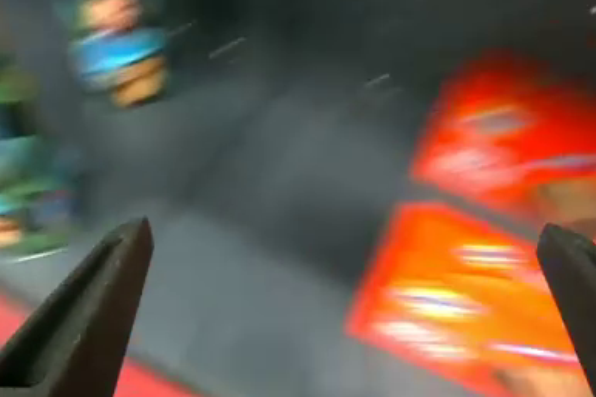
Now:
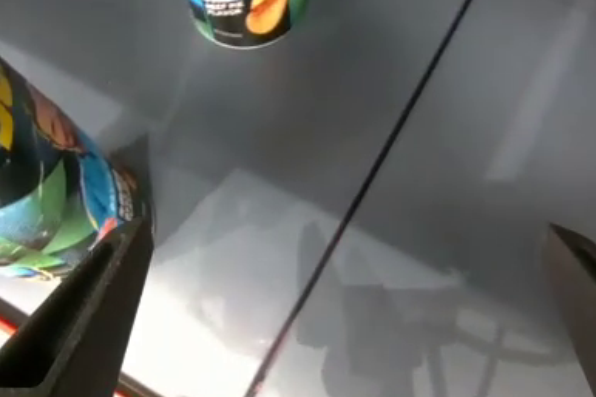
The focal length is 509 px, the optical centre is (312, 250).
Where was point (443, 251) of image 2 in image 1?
[254, 217]
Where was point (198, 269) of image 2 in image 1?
[76, 222]
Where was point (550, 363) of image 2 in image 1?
[321, 284]
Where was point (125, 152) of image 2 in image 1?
hidden
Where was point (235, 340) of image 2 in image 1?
hidden
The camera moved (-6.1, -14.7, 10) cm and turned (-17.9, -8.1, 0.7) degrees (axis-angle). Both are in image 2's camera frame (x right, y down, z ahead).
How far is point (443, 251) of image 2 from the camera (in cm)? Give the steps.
Match in image 1: (254, 217)
Lens distortion: small
With the camera's turn undone = (254, 217) rotated by (17.9, 8.1, -0.7) degrees = (324, 49)
Parallax in y = 49 - 251 = -202 px
Pixels from centre = 49 - 250 = -201 px
Depth = (focal length * move down - pixels from centre * move ahead) / parallax = (509 * (-14.7) - (-201) * 10) / (-202) = (-7482.3 - (-2010)) / (-202) = -5472.3 / (-202) = 27.1 cm
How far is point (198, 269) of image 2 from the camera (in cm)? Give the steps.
Match in image 1: (76, 222)
Lens distortion: small
With the camera's turn undone = (76, 222) rotated by (17.9, 8.1, -0.7) degrees = (145, 63)
Parallax in y = 63 - 269 = -206 px
Pixels from centre = 63 - 250 = -187 px
Depth = (focal length * move down - pixels from centre * move ahead) / parallax = (509 * (-14.7) - (-187) * 10) / (-206) = (-7482.3 - (-1870)) / (-206) = -5612.3 / (-206) = 27.2 cm
